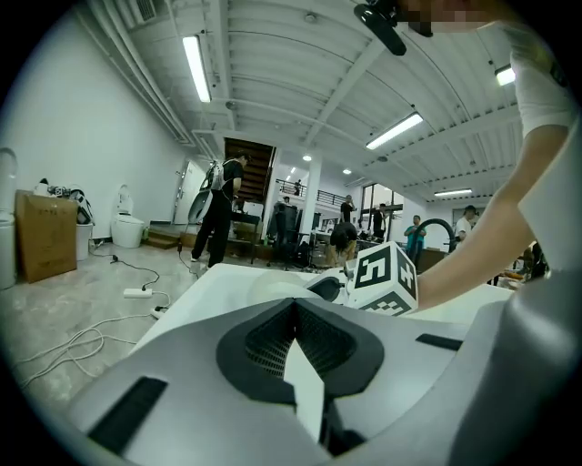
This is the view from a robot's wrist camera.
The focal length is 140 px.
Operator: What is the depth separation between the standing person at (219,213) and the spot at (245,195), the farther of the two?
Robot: 2.73 metres
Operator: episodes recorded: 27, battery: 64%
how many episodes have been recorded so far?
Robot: 27 episodes
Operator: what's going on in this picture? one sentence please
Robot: a gripper's-eye view of a big white workshop-like room, with someone's arm reaching over a white table toward a cube with black and white markers while other people stand around in the background.
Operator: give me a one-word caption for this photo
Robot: workshop
